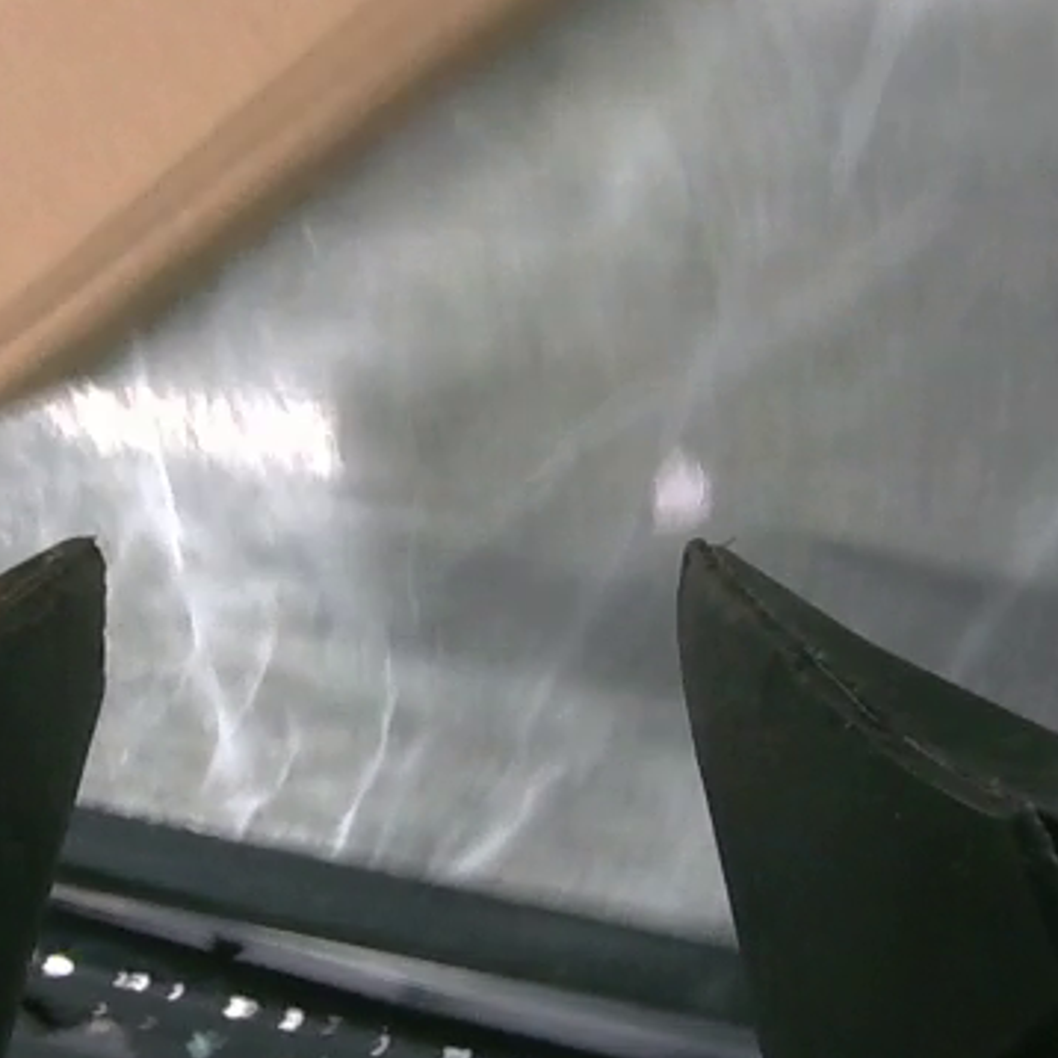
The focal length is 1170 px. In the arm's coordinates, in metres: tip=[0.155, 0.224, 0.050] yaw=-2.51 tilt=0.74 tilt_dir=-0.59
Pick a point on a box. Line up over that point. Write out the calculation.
Box: pixel (36, 4)
Spot straight below the gripper: (470, 501)
Error right in the picture ≈ -0.049 m
Error up in the picture ≈ 0.073 m
Picture right, in the arm's axes = (cos(yaw), sin(yaw)) = (cos(-2.51), sin(-2.51)) = (-0.807, -0.590)
Picture up, in the arm's axes = (-sin(yaw), cos(yaw)) = (0.590, -0.807)
Move = error right · picture right + error up · picture up = -0.049 · (-0.807, -0.590) + 0.073 · (0.590, -0.807) = (0.083, -0.030) m
Goal = tip + move = (0.155, 0.224) + (0.083, -0.030) = (0.238, 0.194) m
Length of the move = √(0.083² + (-0.030)²) = 0.088 m
Lined up to begin with (within 0.02 m)? 0.088 ≥ 0.02, so no
